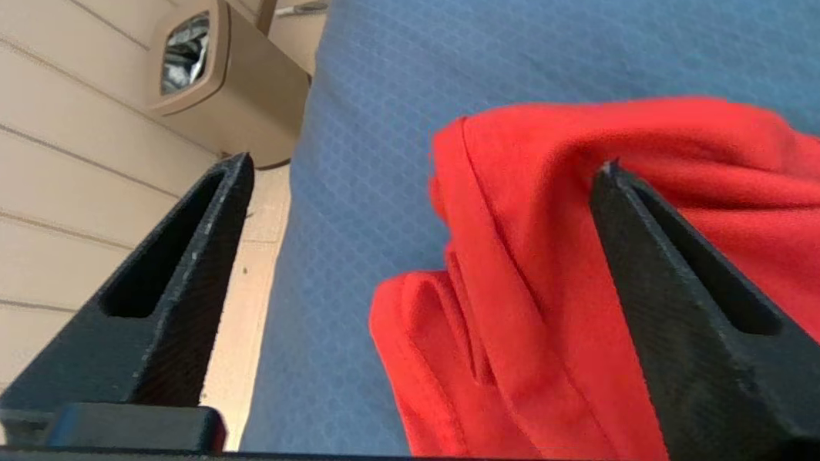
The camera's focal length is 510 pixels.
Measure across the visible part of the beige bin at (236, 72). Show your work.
Real span ≈ 24.7 cm
Edges: (190, 138), (263, 34)
Span in pixels = √((263 - 190)² + (138 - 34)²) = 127 px
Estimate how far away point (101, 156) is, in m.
0.903
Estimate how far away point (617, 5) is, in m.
0.197
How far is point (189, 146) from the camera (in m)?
1.061
